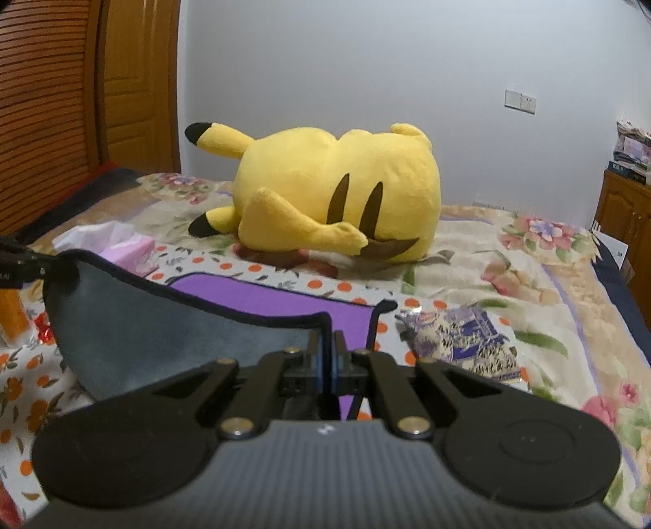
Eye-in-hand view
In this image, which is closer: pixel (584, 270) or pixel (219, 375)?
pixel (219, 375)
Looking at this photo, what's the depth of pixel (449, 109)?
~122.4 cm
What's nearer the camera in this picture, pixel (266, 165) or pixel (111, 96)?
pixel (266, 165)
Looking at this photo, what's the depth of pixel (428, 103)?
~124.4 cm
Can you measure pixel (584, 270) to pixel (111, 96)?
~202.5 cm
